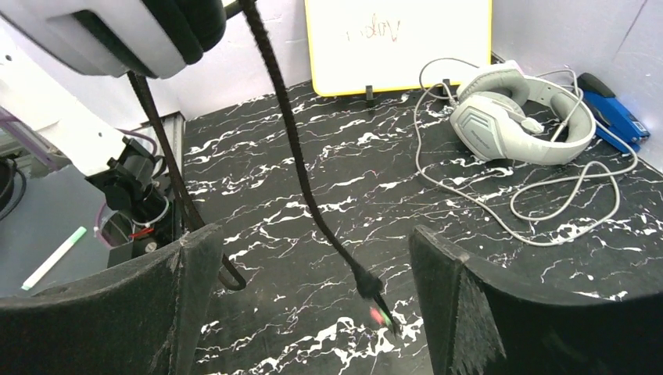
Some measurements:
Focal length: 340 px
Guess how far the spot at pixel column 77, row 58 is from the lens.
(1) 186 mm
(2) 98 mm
(2) 98 mm
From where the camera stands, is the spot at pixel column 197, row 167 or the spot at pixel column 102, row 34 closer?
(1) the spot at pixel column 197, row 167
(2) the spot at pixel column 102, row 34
(2) the spot at pixel column 102, row 34
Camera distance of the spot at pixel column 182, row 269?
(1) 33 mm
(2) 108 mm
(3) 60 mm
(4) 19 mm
(2) 108 mm
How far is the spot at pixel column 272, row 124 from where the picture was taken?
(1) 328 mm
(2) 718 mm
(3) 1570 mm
(2) 718 mm
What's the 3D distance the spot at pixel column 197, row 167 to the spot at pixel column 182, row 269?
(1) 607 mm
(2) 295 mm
(1) 607 mm
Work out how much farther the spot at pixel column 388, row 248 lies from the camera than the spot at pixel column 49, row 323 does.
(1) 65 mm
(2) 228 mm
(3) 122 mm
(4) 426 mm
(4) 426 mm
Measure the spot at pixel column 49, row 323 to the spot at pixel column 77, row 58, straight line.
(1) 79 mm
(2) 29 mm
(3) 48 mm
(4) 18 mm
(1) 79 mm
